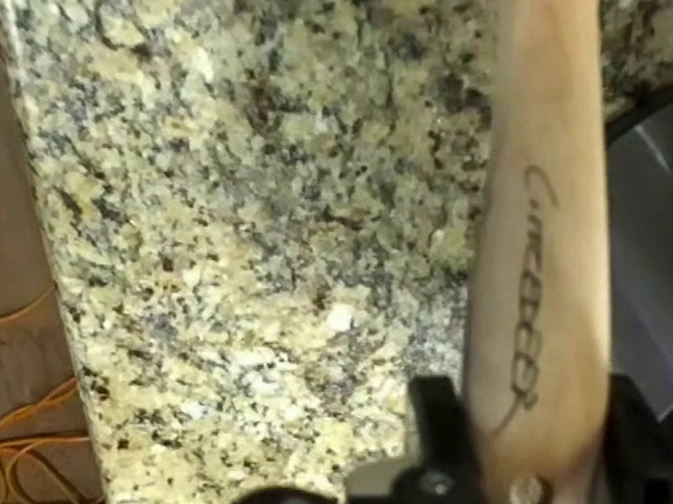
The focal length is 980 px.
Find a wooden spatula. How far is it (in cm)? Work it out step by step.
Pixel: (538, 279)
Edge pixels: (482, 228), (607, 234)
Span in the image = √((607 − 482)² + (234 − 228)²) = 125 px
Actual span ≈ 2.0 cm
Depth = focal length × actual span / span in the image = 980 × 2.0 / 125 = 15.7 cm
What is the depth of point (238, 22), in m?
0.390
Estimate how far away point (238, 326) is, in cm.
48.0
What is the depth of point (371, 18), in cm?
39.2
